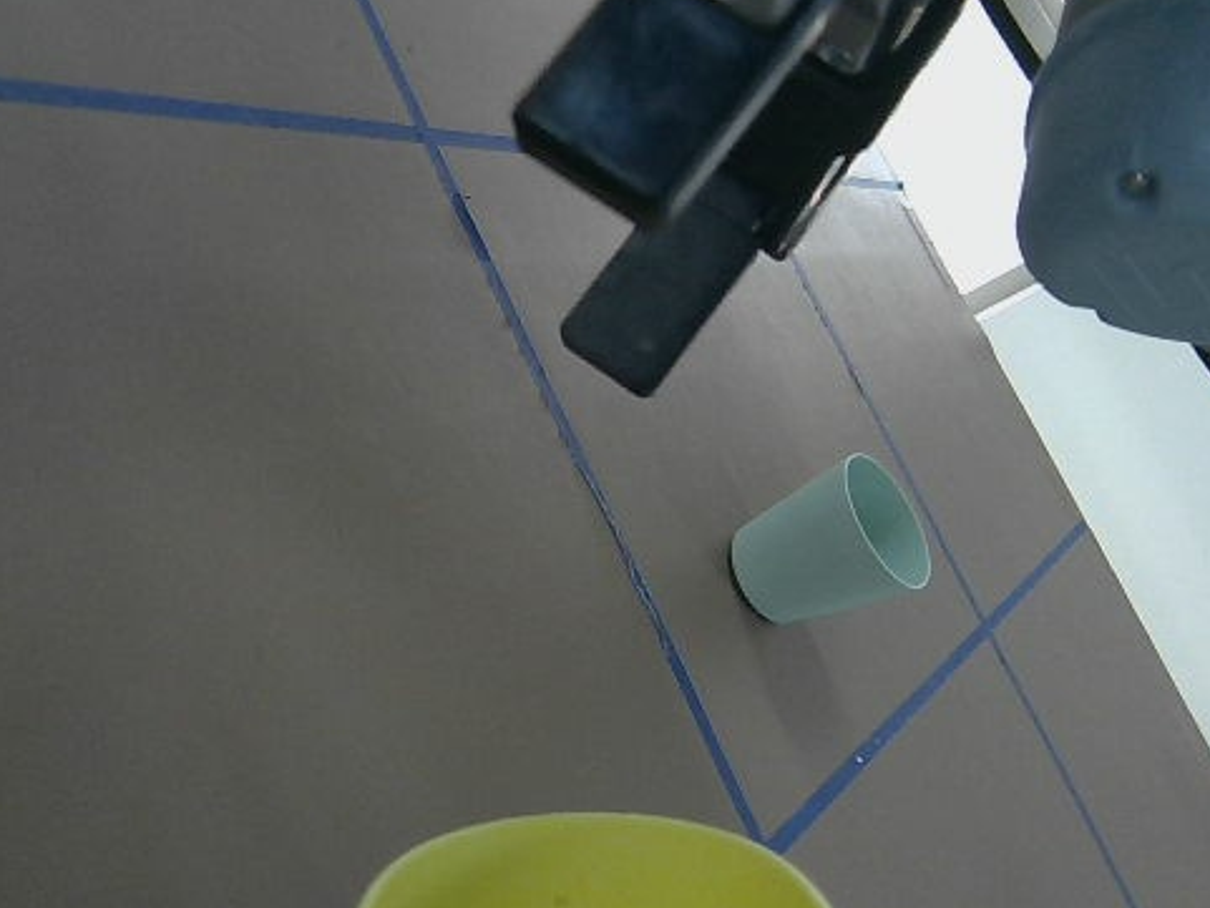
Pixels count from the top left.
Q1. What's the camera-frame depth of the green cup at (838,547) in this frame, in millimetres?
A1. 585mm

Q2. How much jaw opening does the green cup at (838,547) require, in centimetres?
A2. 6.3cm

